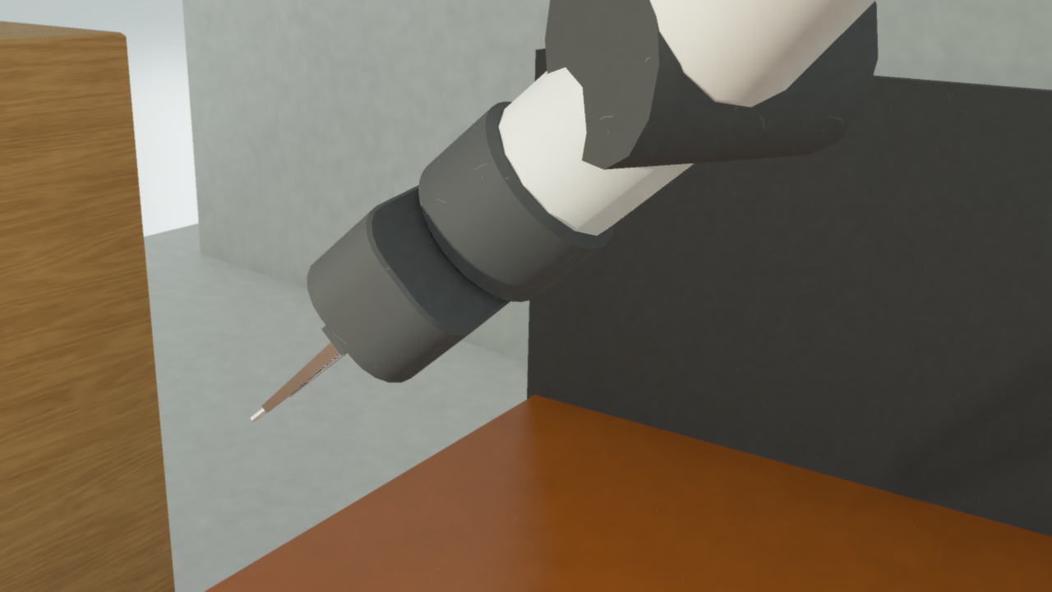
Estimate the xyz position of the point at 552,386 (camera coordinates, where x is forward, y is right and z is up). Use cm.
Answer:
(140.4, 3.4, -11.7)

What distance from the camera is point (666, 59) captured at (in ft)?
1.029

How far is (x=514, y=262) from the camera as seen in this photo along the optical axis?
38.7cm

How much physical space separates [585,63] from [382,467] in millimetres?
2937

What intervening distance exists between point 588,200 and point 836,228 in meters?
0.835

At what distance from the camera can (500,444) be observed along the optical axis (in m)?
1.279

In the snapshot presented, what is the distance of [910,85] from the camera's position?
1071 mm

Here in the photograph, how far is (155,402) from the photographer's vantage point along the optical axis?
1.252 meters

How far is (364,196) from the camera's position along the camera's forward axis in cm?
441.7

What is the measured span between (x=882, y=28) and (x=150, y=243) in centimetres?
384.5

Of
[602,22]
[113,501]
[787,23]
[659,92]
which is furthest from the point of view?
[113,501]

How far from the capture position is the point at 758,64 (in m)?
0.297

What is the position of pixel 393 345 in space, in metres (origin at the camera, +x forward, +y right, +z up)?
(0.380, -0.046, -0.017)

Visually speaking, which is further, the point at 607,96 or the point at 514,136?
the point at 514,136

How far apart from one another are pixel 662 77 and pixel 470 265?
0.109m

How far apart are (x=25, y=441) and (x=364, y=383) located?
268.7 cm

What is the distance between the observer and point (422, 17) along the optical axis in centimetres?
398.5

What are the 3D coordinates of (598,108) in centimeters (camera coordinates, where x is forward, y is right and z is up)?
(34.8, 2.3, 6.0)

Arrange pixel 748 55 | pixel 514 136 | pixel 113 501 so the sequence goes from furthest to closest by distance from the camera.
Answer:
pixel 113 501 > pixel 514 136 > pixel 748 55

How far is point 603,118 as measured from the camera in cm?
34.6

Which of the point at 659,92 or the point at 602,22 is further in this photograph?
the point at 602,22

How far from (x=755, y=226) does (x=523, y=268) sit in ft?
2.786
